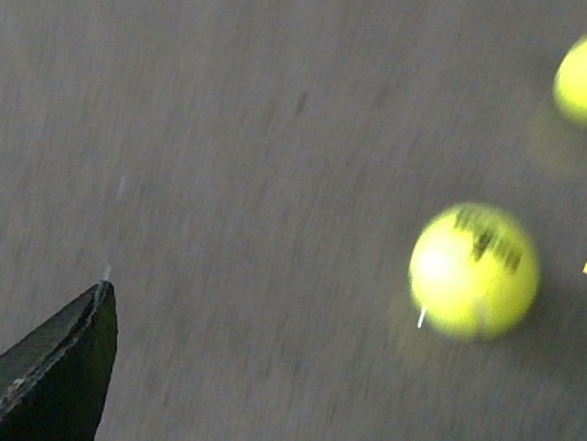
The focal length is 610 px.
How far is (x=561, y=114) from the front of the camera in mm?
483

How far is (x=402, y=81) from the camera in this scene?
495mm

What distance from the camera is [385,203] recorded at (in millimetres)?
411

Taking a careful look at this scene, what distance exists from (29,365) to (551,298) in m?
0.352

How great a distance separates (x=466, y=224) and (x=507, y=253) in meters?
0.028

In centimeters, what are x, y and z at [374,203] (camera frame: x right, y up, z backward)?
(5.5, 1.2, -41.1)

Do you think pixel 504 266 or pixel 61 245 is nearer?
pixel 504 266

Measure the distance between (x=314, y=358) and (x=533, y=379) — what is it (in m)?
0.124

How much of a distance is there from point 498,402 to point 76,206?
27.9cm

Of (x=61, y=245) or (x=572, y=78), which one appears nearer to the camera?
(x=61, y=245)

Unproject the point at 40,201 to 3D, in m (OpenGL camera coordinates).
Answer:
(-0.163, 0.013, -0.394)

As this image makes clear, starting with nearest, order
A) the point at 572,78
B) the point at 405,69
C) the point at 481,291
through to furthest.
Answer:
the point at 481,291 → the point at 572,78 → the point at 405,69

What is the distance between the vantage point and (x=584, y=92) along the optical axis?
1.437ft

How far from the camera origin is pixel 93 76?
0.473m

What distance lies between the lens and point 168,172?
0.415 meters

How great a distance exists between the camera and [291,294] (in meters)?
0.363

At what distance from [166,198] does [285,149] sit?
0.092 metres

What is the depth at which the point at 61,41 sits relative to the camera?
49.7 cm

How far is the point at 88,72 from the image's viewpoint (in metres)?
0.476

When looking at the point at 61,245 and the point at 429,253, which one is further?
the point at 61,245

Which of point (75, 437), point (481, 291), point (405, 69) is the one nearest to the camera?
point (75, 437)

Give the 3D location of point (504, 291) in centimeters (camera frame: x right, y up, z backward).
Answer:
(11.0, -3.7, -31.7)

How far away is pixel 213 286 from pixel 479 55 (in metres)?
0.326
